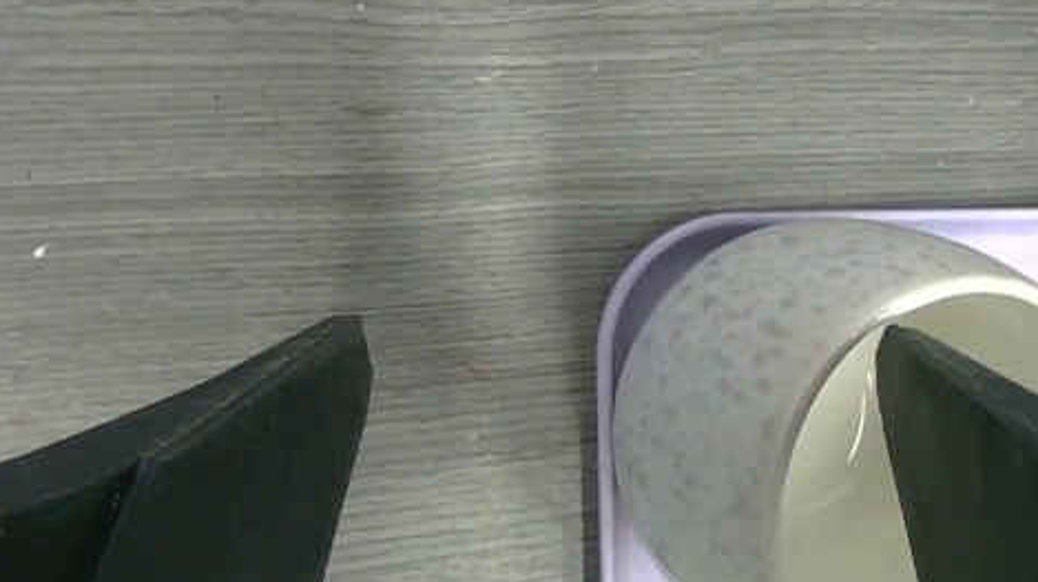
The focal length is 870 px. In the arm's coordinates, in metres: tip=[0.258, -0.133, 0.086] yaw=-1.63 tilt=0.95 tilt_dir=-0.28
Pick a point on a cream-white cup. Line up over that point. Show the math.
Cream-white cup: pixel (753, 470)
Going straight down, the gripper lands at: (540, 315)
Error right in the image ~ 0.019 m
Error up in the image ~ -0.021 m
Image right, in the arm's axes = (cos(yaw), sin(yaw)) = (cos(-1.63), sin(-1.63)) = (-0.059, -0.998)
Image up, in the arm's axes = (-sin(yaw), cos(yaw)) = (0.998, -0.059)
Move = error right * image right + error up * image up = 0.019 * (-0.059, -0.998) + (-0.021) * (0.998, -0.059) = (-0.022, -0.018) m
Goal = tip + move = (0.258, -0.133) + (-0.022, -0.018) = (0.236, -0.151) m
Length of the move = sqrt((-0.022)**2 + (-0.018)**2) = 0.028 m
Lined up already (within 0.02 m)? 0.028 >= 0.02, so no
